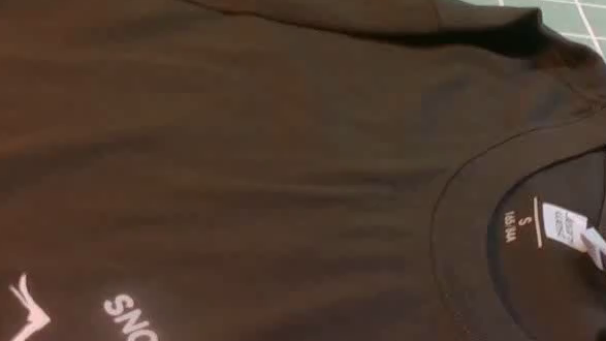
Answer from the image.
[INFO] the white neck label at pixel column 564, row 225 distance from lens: 0.38 m
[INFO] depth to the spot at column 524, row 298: 0.35 m
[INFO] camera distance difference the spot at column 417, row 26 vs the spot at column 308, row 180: 0.09 m
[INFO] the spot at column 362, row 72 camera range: 0.45 m
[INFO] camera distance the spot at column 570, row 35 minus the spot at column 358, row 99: 0.07 m
